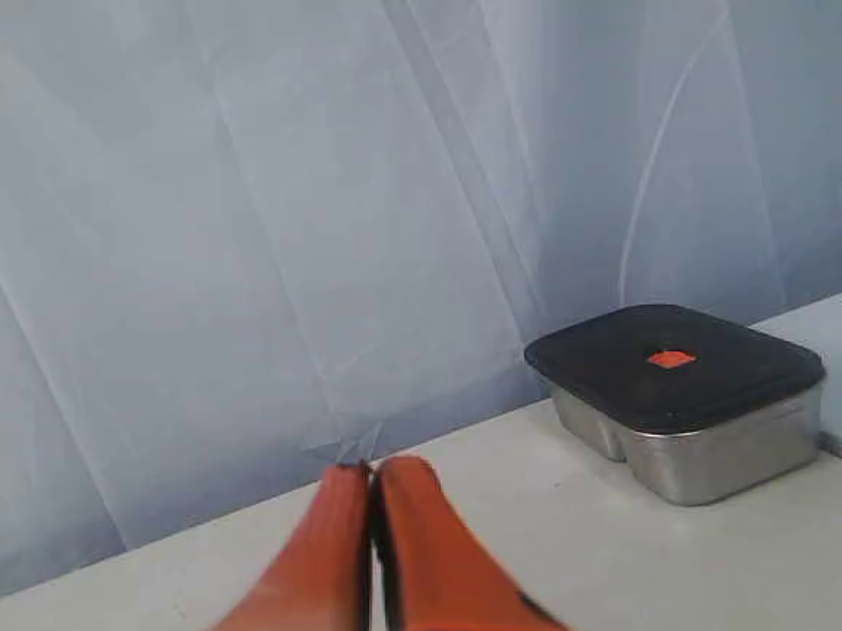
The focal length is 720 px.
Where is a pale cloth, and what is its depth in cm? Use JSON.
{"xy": [198, 221], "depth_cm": 67.9}
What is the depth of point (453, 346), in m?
0.743
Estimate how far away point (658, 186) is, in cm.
72.5
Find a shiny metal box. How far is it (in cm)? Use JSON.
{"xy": [680, 417], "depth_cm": 46.5}
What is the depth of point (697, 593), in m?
0.409
